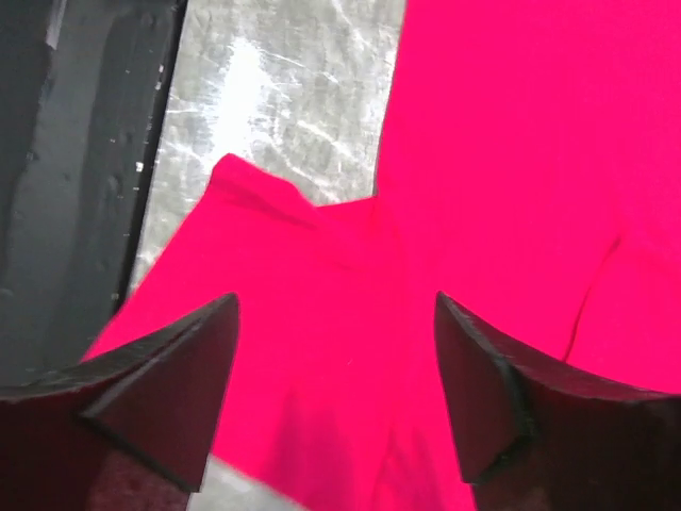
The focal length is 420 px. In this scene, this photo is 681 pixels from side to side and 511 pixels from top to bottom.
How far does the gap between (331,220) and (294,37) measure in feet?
0.404

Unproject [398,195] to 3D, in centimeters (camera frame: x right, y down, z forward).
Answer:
(3.2, -3.7, 26.6)

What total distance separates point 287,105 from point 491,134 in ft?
0.444

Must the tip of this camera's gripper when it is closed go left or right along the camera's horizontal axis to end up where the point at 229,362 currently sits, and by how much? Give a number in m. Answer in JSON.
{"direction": "left", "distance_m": 0.035}

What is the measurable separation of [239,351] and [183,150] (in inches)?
5.03

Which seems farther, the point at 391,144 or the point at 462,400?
the point at 391,144

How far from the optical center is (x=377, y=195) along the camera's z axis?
266 millimetres

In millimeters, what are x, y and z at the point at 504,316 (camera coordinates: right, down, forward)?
(101, 41, 269)

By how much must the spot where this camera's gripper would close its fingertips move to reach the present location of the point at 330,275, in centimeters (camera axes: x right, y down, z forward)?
(-0.6, -0.5, 10.8)

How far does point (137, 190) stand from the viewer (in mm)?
251

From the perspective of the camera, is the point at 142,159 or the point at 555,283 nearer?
the point at 142,159

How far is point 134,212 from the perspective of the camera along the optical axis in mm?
250

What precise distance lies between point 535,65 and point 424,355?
0.211 metres

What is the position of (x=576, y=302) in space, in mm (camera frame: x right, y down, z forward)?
(151, 33, 275)

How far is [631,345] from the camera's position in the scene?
0.907ft

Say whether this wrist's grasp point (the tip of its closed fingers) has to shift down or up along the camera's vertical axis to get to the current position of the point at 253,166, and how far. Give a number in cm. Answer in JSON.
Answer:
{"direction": "up", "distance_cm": 7.1}

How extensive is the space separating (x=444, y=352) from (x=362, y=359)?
127 mm

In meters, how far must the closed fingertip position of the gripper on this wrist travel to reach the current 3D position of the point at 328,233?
0.112

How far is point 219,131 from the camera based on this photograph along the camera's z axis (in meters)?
0.260

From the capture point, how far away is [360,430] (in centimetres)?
25.2

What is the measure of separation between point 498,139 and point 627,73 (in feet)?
0.365

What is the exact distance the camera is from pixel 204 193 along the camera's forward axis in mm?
254

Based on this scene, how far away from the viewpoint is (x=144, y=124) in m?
0.254

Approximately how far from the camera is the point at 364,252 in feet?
0.845

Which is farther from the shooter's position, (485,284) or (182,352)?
(485,284)
